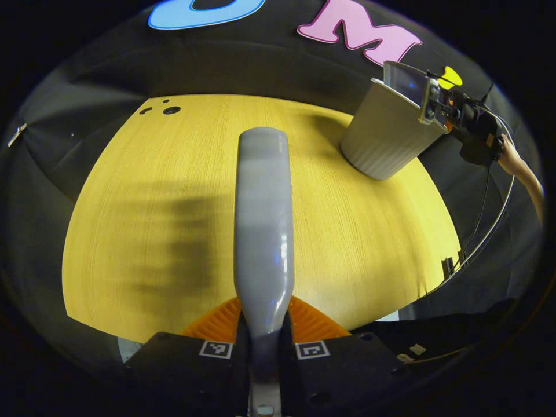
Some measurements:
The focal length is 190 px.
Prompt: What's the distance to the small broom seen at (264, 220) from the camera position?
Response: ~9.9 cm

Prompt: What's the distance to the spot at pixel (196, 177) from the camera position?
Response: ~32.1 cm

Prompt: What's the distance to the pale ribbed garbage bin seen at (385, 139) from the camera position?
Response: ~32.5 cm

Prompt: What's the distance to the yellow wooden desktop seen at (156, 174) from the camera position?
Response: ~30.6 cm

